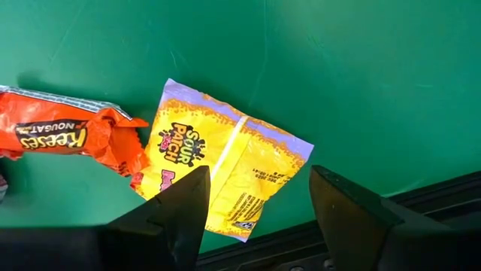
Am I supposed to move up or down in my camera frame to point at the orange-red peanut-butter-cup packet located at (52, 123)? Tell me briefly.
Go up to aim at the orange-red peanut-butter-cup packet located at (52, 123).

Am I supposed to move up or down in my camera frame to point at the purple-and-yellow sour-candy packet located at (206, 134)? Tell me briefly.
Go up to aim at the purple-and-yellow sour-candy packet located at (206, 134).

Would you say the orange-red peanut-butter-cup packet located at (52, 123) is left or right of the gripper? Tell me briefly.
Left, no doubt.

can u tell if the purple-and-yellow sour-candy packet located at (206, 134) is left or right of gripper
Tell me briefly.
From what I can see, left.

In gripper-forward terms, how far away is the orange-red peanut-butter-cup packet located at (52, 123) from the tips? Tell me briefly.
Approximately 0.6 cm.

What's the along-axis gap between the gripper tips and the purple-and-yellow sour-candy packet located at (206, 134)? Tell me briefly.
1.6 cm in the pointing direction.

